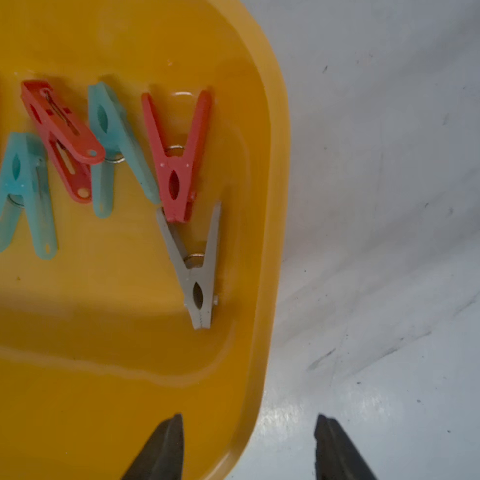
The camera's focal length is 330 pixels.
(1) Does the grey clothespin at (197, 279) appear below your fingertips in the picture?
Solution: no
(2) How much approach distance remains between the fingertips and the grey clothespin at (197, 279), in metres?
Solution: 0.069 metres
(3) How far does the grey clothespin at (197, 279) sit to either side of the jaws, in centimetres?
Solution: 2.6 centimetres to the left
